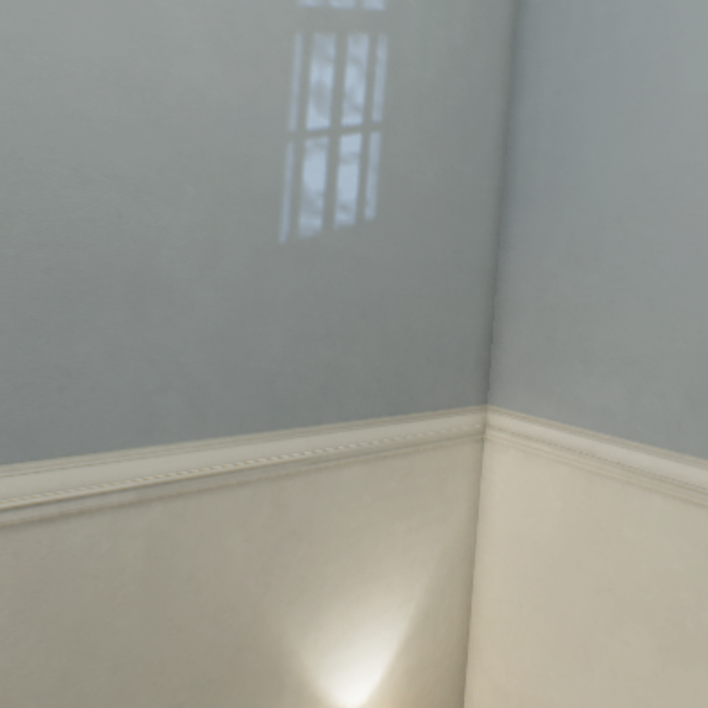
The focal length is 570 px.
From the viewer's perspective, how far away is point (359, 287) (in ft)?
5.82

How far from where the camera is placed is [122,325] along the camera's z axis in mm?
1405

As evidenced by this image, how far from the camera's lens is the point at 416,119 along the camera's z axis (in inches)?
71.4

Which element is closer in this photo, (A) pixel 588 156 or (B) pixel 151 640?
(B) pixel 151 640

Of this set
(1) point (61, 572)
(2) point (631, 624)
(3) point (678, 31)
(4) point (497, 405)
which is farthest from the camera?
(4) point (497, 405)

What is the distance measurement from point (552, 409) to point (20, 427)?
152 cm

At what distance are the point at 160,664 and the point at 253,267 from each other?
1.01m

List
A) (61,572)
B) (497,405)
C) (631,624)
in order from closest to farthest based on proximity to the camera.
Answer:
(61,572), (631,624), (497,405)

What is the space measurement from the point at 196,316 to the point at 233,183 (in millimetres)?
351

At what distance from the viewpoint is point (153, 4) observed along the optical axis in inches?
52.1

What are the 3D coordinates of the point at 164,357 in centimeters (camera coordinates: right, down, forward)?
(-44, 0, 147)

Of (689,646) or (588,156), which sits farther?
(588,156)

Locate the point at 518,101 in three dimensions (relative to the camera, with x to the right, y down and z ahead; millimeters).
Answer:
(629, -968, 2034)

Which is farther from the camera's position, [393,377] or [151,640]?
[393,377]

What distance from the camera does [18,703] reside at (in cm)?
142

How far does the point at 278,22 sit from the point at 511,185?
3.35 feet

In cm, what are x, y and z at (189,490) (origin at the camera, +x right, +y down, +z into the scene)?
(-40, 33, 155)

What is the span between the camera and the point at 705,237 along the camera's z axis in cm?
151

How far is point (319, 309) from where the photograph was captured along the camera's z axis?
170 centimetres

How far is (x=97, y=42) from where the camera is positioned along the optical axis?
1.28 metres

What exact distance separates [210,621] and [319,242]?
105cm

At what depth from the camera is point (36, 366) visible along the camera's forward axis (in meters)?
1.32

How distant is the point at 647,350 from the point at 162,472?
140cm
